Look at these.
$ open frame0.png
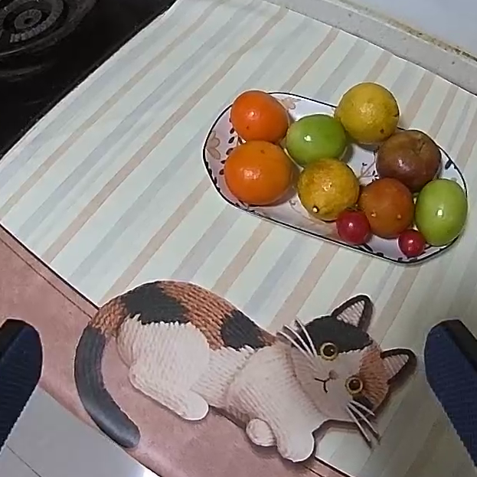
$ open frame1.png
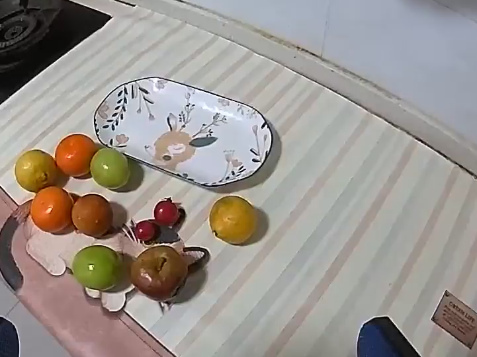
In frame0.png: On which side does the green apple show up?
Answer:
right
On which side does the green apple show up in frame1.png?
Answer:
left
